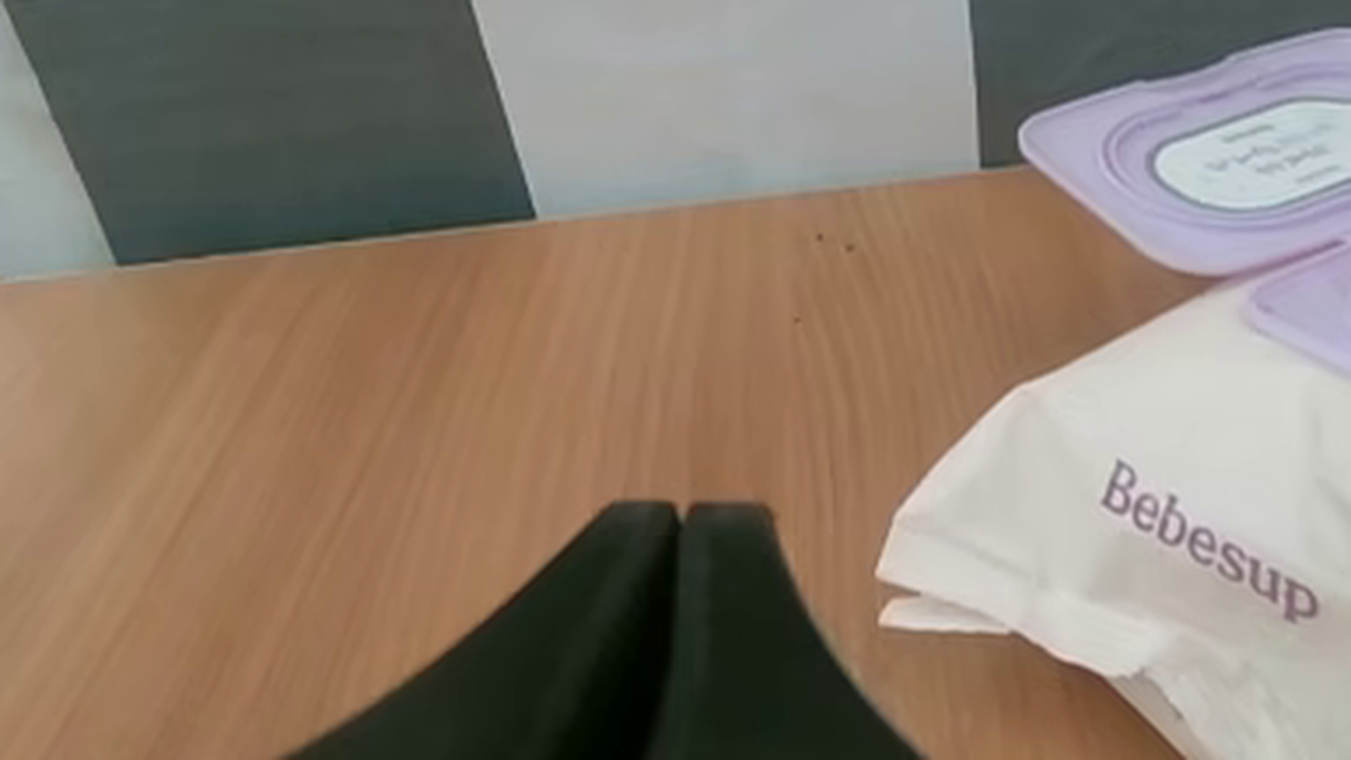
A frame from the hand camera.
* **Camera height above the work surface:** 9 inches
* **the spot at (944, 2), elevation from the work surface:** 2 inches
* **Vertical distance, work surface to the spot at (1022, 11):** 2 inches
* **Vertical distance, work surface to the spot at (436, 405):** 0 inches
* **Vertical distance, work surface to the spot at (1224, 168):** 3 inches
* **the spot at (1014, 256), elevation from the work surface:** 0 inches
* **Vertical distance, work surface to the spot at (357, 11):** 3 inches
